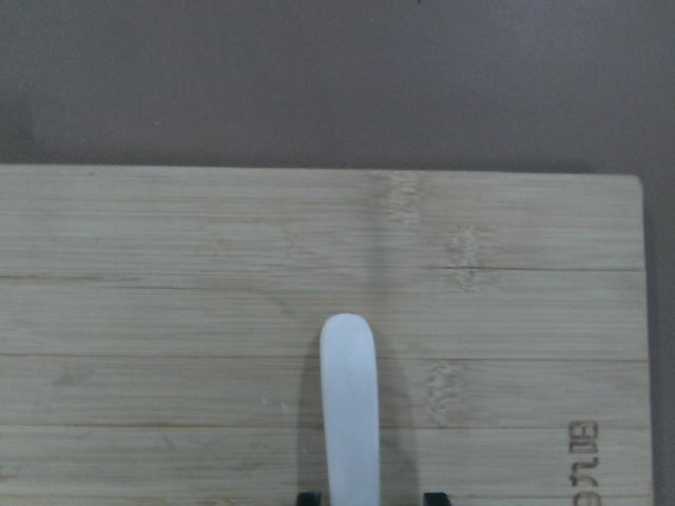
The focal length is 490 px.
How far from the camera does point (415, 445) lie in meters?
0.16

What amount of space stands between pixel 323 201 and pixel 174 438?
92 mm

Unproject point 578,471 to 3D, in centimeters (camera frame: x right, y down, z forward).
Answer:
(8.0, 7.2, 16.3)

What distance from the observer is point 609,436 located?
0.16 meters

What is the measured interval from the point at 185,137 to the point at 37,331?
8.3cm

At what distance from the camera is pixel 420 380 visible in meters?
0.16

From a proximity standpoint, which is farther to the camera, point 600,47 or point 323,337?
point 600,47

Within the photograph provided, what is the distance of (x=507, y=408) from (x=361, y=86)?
0.415ft

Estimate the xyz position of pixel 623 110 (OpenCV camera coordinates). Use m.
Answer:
(0.110, -0.056, 0.188)

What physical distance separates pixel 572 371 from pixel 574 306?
0.072 feet

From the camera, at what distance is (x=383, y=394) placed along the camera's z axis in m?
0.16

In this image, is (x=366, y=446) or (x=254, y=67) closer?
(x=366, y=446)

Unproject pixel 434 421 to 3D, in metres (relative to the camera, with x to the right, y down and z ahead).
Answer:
(0.032, 0.055, 0.162)

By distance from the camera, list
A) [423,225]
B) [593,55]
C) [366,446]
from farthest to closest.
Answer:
[593,55] → [423,225] → [366,446]

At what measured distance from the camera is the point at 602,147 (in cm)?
18.7

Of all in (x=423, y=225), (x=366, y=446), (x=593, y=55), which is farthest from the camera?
(x=593, y=55)

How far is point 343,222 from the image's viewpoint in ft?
0.55

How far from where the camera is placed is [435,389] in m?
0.16

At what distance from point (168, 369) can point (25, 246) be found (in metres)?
0.06

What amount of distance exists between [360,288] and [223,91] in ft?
0.30

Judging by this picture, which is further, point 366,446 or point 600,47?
point 600,47

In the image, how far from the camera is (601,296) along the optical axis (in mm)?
168

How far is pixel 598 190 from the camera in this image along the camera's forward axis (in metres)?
0.17
